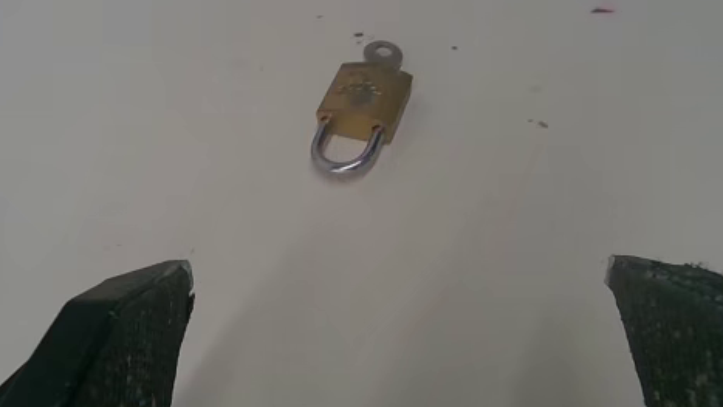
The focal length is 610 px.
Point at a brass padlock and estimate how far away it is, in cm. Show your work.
Location: (361, 107)
Opposite edges: (326, 92), (397, 127)
Size in the image = √((397 - 326)² + (127 - 92)²) = 79 px
Real size ≈ 2.4 cm
Distance from the camera = focal length · real size / size in the image = 610 · 2.4 / 79 = 18.5 cm
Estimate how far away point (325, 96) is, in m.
0.184
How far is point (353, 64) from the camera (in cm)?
19.0
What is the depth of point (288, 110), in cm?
19.3
